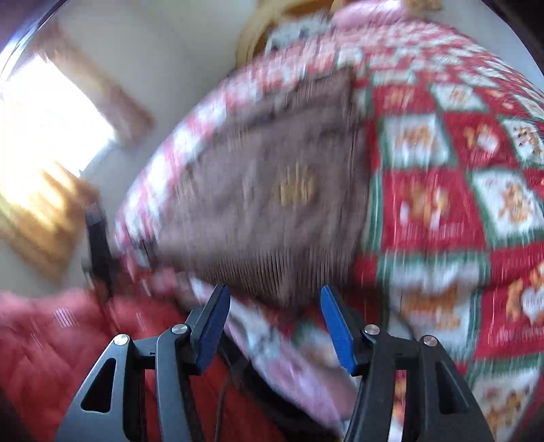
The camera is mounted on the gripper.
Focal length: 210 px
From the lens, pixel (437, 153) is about 6.5 in away.
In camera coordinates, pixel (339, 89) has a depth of 11.3 in.
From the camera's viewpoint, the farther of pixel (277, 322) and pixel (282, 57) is pixel (282, 57).
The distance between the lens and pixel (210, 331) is 3.3 in.
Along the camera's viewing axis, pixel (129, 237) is 21.4 in out.
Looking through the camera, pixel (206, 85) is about 70.4 in away.
